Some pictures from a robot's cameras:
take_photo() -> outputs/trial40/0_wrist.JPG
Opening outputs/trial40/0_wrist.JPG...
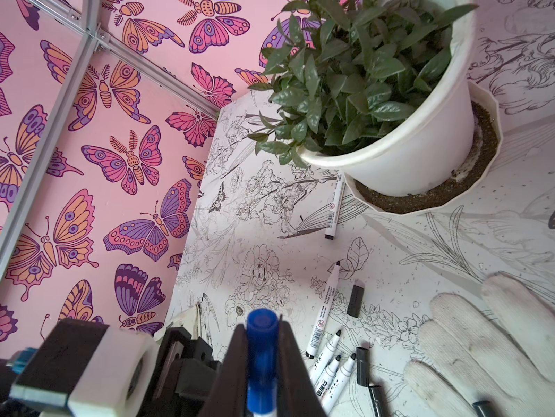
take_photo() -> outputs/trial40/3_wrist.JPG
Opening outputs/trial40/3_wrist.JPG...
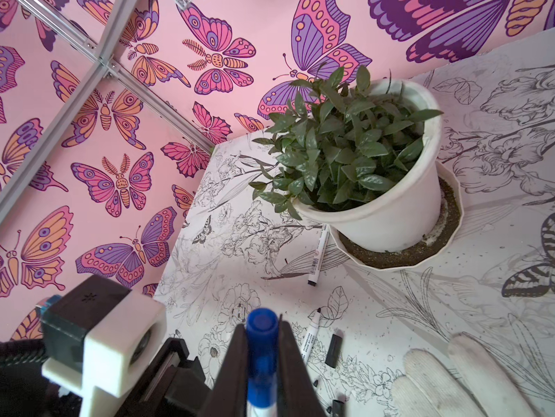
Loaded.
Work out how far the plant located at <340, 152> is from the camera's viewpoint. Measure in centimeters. 20.5 cm
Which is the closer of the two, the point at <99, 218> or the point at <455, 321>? the point at <455, 321>
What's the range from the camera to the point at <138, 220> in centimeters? 69.2 cm
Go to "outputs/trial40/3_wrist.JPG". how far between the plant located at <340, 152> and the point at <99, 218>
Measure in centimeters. 69.1 cm
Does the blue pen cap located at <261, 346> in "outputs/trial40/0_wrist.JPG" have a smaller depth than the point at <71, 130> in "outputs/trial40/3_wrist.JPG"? yes
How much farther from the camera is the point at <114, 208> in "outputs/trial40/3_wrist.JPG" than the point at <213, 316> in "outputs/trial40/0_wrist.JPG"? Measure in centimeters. 13.8 cm
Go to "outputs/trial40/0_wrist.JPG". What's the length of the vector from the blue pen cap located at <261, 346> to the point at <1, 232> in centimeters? 73.8 cm
